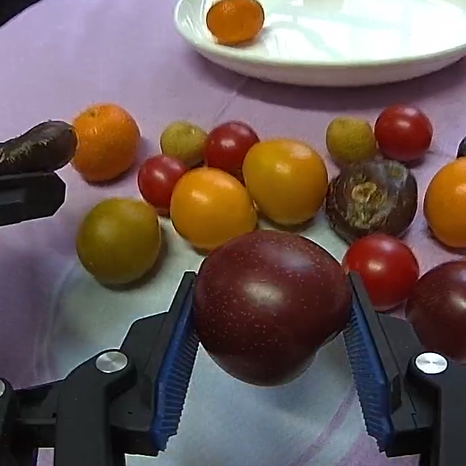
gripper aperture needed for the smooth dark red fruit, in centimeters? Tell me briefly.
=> About 4cm.
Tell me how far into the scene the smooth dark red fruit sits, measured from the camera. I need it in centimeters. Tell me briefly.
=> Close to 9cm.
